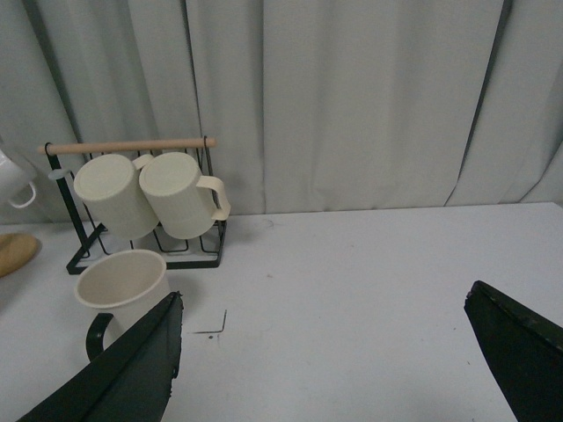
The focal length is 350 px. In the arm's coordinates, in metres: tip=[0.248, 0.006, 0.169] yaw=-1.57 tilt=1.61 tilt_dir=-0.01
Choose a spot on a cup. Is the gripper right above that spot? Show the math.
Cup: pixel (124, 281)
Where the gripper would land: below the picture
Gap right in the picture: about -0.207 m
Gap up in the picture: about 0.262 m
Picture right, in the arm's axes = (cos(yaw), sin(yaw)) = (cos(-1.57), sin(-1.57)) = (0.001, -1.000)
Picture up, in the arm's axes = (-sin(yaw), cos(yaw)) = (1.000, 0.001)
Move = gap right * picture right + gap up * picture up = -0.207 * (0.001, -1.000) + 0.262 * (1.000, 0.001) = (0.262, 0.207) m
New position = tip + move = (0.248, 0.006) + (0.262, 0.207) = (0.510, 0.213) m
Length of the move = sqrt(0.262^2 + 0.207^2) = 0.334 m
Lined up (within 0.02 m)? 0.334 >= 0.02, so no
